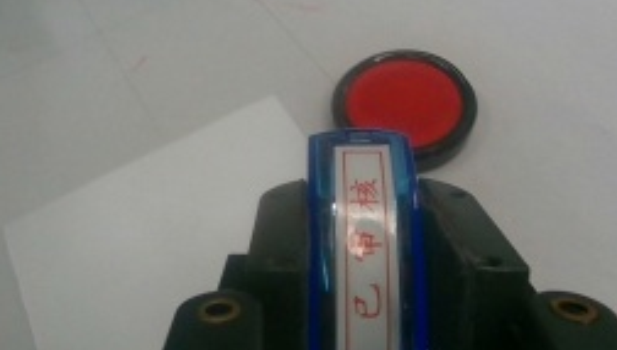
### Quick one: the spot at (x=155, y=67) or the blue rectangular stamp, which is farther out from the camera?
The spot at (x=155, y=67).

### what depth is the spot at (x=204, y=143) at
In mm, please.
271 mm.

